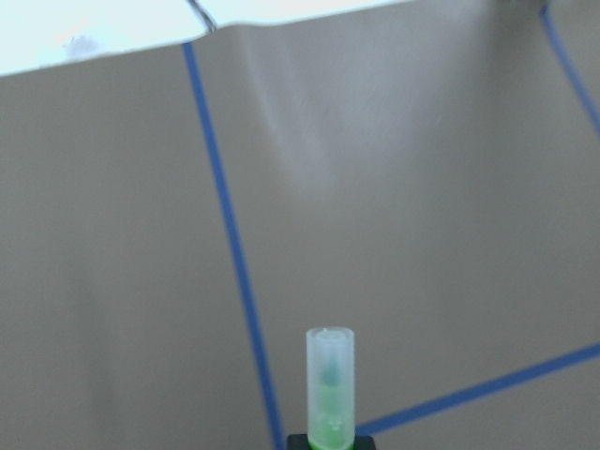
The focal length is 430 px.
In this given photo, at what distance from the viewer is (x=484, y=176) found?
1.612 feet

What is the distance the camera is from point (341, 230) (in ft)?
1.48

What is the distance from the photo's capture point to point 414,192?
0.47 meters

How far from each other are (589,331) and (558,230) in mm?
110

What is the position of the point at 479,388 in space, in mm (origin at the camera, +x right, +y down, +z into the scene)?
(166, 149, 401)

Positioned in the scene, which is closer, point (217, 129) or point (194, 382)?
point (194, 382)

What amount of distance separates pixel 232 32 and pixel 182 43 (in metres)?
0.06

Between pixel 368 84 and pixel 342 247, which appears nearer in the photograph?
pixel 342 247

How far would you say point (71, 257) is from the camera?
0.41 m

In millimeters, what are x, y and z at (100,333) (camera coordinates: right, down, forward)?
(-177, 94, 386)

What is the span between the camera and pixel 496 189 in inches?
19.16

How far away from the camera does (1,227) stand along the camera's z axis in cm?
41.3

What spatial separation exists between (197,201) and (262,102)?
0.472ft

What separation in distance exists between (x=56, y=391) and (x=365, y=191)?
0.34 m

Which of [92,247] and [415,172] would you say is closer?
[92,247]

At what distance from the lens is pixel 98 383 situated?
0.37 meters

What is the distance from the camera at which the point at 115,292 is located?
1.317 feet

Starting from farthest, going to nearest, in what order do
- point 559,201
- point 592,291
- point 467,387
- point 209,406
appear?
point 559,201 → point 592,291 → point 467,387 → point 209,406

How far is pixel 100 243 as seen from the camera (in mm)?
418

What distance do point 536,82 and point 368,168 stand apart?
253 millimetres

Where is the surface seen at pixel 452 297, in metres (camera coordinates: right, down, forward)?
(0.152, 0.071, 0.434)

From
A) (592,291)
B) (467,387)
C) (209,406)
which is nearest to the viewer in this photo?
(209,406)

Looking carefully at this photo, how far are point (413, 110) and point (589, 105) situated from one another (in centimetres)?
22.7
